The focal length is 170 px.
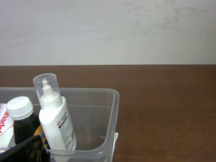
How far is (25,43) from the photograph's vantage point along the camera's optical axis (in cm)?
63.3

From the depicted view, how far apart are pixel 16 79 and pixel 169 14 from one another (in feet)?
1.770

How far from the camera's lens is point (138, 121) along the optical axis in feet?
1.161

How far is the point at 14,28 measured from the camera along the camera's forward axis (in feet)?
2.007

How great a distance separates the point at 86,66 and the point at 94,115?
1.149 feet

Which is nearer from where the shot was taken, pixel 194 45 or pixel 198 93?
pixel 198 93

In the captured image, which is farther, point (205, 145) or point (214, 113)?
point (214, 113)

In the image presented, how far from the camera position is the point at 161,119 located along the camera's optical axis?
1.156ft

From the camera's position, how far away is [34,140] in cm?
8.6

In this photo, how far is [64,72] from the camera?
59.7 cm

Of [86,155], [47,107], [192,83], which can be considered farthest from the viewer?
[192,83]

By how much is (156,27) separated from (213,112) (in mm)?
322

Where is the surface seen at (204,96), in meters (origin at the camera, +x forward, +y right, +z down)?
(0.411, 0.249, 0.040)

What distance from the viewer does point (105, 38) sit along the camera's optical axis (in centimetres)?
58.7

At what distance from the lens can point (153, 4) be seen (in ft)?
1.696

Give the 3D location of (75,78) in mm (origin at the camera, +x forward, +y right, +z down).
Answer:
(555, -102, -8)

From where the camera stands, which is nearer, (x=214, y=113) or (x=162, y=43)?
(x=214, y=113)

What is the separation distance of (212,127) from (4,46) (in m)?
0.708

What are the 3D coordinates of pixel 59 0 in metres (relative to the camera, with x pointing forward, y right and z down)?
(0.548, -0.151, -0.256)

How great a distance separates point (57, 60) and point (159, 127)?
463 millimetres

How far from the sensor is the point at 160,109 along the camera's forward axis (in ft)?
1.253

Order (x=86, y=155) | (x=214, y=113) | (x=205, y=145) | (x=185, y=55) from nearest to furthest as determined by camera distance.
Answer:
(x=86, y=155) → (x=205, y=145) → (x=214, y=113) → (x=185, y=55)

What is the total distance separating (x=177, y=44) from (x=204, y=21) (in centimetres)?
11.1
